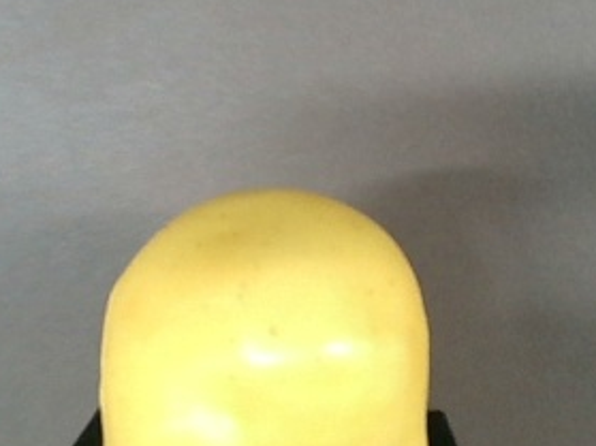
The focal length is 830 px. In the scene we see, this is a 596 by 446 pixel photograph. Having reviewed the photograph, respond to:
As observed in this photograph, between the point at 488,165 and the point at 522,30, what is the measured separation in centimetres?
3.4

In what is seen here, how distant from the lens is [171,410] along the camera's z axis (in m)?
0.126

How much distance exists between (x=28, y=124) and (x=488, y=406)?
0.137m

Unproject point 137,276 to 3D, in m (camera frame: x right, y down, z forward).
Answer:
(-0.025, 0.008, 0.133)

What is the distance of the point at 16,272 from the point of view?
21.8cm

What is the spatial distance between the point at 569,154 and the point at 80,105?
0.124 meters

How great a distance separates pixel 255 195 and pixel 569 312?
10.4 cm

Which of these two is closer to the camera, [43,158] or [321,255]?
[321,255]

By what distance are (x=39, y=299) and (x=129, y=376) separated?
0.097 meters

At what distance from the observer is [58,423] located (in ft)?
0.726

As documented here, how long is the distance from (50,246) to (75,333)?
0.078 feet

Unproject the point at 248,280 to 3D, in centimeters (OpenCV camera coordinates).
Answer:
(-0.7, 0.8, 12.5)

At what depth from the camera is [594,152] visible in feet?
0.660

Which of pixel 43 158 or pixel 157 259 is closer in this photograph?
pixel 157 259

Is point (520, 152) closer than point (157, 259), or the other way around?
point (157, 259)

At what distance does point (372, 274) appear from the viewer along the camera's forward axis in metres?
0.130

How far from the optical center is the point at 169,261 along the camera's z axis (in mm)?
130

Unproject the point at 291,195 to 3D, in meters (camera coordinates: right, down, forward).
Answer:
(-0.001, -0.005, 0.139)

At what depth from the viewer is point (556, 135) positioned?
0.661ft

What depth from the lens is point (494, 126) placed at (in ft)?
0.665

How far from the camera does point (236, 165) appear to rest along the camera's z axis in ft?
0.689
